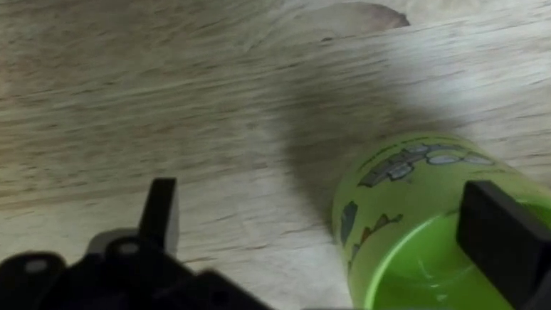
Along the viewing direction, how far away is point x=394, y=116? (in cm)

About 25.6 centimeters.

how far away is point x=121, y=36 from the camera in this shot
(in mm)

About 244 millimeters.

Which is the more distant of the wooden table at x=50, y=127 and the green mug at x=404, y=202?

The wooden table.

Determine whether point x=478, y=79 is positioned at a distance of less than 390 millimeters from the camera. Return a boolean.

True

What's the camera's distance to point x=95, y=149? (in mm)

About 258 millimeters.

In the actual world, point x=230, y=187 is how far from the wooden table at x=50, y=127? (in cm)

About 9.6 centimeters.

